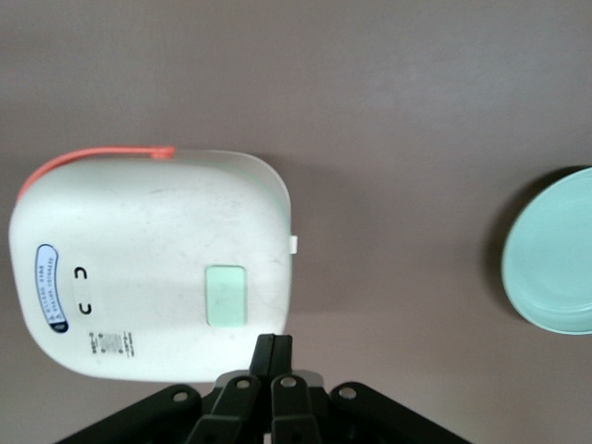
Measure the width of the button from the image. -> Best guess: 1 in.
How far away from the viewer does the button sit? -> 9 in, roughly.
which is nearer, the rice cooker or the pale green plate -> The rice cooker is closer.
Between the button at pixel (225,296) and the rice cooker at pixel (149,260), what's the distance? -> They're about 2 in apart.
